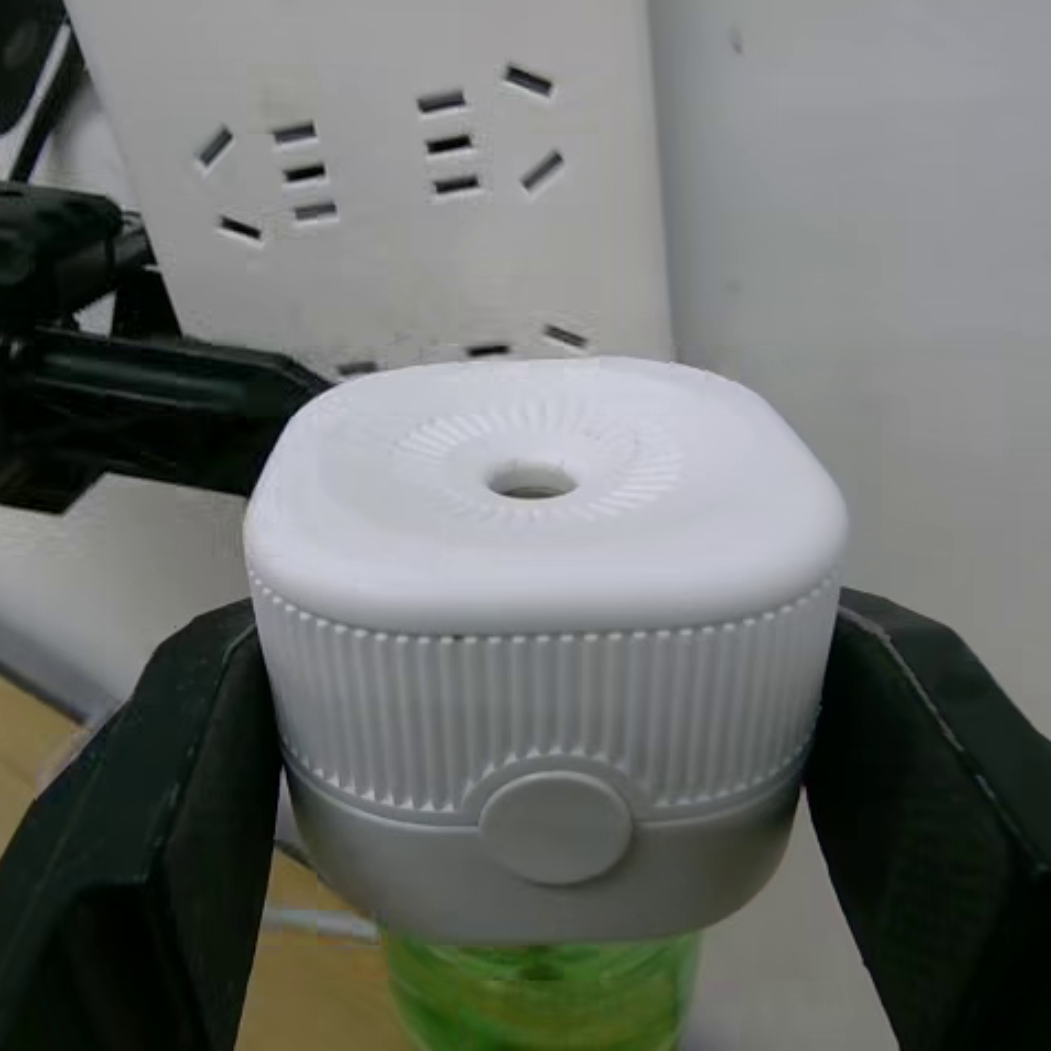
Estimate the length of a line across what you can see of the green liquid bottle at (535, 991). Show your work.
True size ≈ 3.6 cm
Opposite edges: (392, 989), (691, 995)
Size in pixels = √((691 - 392)² + (995 - 989)²) = 299 px
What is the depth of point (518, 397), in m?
0.10
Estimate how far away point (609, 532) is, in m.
0.07
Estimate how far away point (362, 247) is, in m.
0.14
